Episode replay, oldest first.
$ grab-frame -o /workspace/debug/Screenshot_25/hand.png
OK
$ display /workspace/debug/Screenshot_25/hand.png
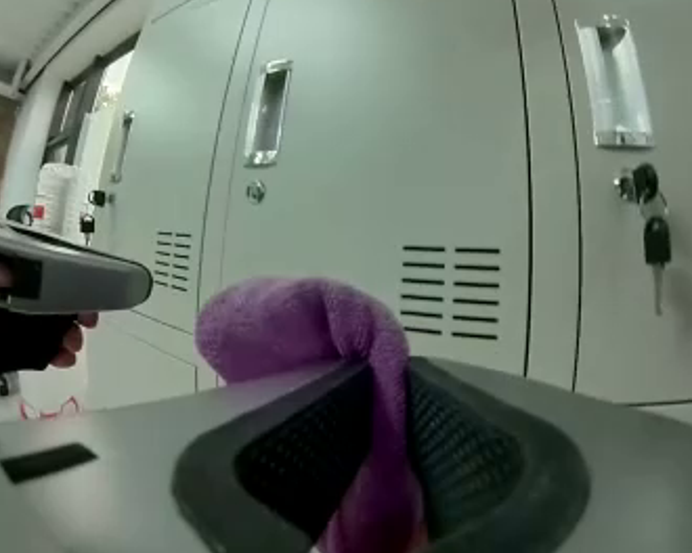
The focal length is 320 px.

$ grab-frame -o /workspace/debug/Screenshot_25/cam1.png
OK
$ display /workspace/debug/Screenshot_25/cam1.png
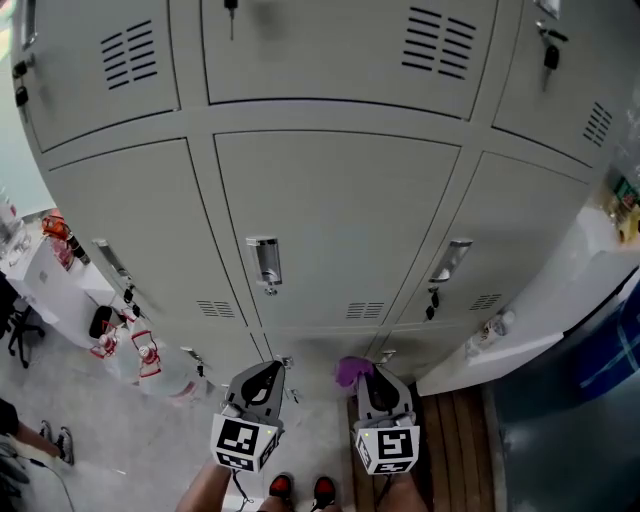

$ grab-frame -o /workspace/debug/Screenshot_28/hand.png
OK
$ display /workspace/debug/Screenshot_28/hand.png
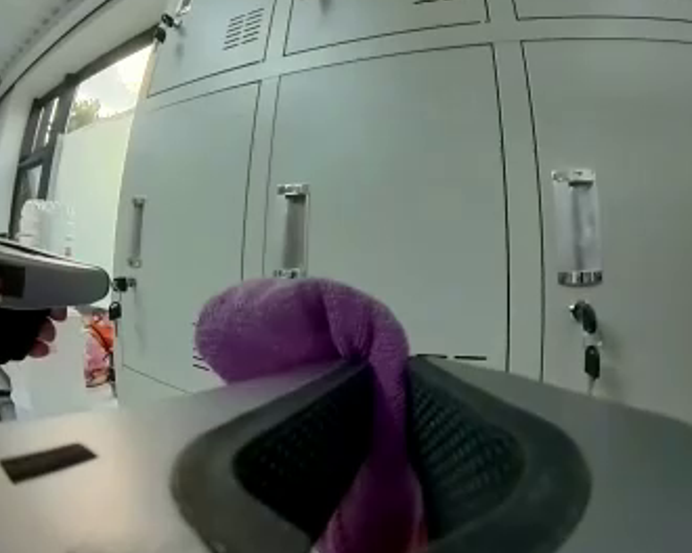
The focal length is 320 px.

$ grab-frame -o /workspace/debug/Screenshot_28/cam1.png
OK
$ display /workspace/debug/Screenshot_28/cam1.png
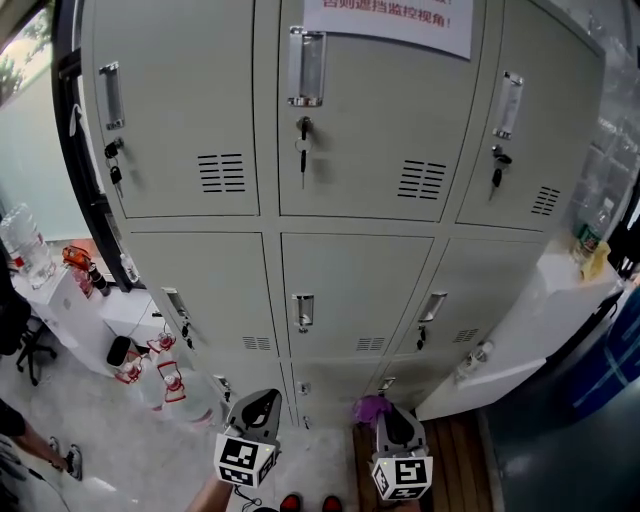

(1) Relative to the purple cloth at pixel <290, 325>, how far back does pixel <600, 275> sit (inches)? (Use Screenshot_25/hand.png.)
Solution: 1.4 inches more distance.
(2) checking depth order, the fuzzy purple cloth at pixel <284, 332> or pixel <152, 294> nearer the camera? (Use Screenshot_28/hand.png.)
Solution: The fuzzy purple cloth at pixel <284, 332>, by the look of it.
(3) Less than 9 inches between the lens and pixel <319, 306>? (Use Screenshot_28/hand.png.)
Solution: Yes.
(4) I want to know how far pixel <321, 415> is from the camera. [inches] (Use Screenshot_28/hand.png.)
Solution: It's about 3.5 inches away.
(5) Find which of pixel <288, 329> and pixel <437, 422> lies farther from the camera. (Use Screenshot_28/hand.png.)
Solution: It's pixel <288, 329>.
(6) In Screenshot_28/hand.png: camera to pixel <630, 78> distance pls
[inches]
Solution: Roughly 7.3 inches from the viewpoint.
